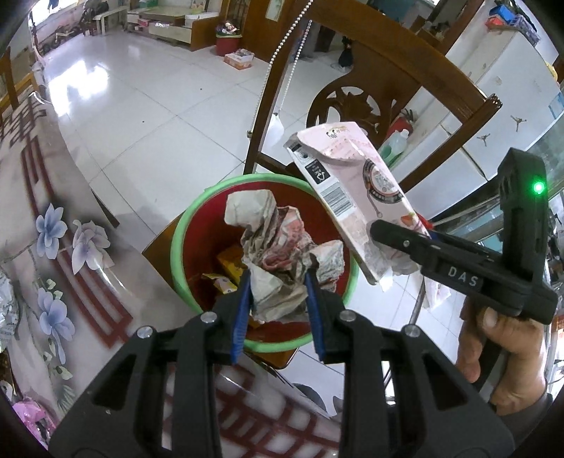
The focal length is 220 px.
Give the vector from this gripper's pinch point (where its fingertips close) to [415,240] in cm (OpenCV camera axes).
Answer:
(9.7, -2.1, 0.4)

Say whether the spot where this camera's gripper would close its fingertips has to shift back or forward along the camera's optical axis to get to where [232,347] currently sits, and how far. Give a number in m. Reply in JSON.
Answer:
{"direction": "back", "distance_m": 0.065}

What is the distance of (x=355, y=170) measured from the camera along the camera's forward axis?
0.17 m

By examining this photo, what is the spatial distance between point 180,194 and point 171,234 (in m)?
0.57

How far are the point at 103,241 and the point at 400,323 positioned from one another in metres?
1.31

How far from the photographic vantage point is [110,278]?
0.14 metres

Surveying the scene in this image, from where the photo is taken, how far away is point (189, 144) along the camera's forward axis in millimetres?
1108

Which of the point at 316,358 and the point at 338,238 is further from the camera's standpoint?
the point at 316,358

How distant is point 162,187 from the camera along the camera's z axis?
959 millimetres

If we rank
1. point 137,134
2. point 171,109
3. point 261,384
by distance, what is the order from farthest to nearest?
point 171,109, point 137,134, point 261,384

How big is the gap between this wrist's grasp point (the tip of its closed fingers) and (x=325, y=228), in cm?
22.8

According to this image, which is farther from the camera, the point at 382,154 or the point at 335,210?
the point at 382,154

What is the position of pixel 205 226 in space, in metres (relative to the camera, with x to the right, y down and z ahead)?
(-0.113, 0.008, 0.315)

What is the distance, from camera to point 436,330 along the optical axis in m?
1.03

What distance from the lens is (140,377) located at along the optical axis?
0.135 feet

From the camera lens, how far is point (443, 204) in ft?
3.96

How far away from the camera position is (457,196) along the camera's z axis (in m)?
1.09

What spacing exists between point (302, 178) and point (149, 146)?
3.262 feet

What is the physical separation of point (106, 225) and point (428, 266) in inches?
11.09

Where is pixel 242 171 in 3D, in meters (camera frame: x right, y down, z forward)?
(-0.203, -0.264, 1.125)

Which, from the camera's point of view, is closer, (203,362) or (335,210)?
(203,362)

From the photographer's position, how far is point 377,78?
307mm

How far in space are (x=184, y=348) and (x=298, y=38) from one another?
0.47 metres

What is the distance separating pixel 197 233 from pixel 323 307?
25.1 cm

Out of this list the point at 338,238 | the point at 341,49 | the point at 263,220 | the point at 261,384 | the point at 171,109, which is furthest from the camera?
the point at 341,49

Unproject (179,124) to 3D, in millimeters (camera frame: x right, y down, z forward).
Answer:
(-627, -604, 1150)

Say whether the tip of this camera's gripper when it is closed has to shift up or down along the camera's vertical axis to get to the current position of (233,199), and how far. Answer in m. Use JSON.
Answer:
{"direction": "up", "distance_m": 0.048}
